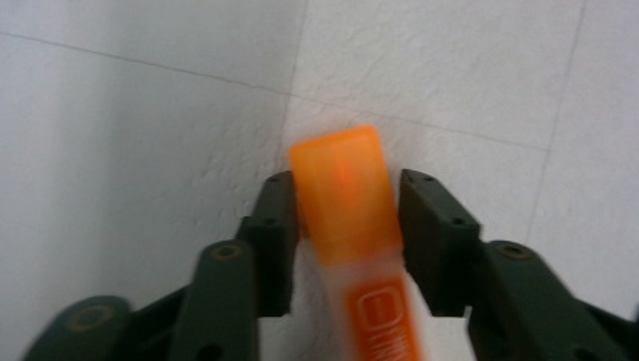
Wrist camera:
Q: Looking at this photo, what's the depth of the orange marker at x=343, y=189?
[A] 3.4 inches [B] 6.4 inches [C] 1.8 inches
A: A
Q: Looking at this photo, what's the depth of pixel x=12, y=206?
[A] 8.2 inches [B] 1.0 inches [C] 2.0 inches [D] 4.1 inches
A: D
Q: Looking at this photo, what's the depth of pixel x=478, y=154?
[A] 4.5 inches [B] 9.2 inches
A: A
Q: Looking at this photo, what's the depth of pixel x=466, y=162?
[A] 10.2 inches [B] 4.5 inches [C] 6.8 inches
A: B
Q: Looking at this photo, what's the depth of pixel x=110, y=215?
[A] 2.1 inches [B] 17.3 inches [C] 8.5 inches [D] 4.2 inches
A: D
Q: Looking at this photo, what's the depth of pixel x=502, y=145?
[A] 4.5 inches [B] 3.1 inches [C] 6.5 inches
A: A
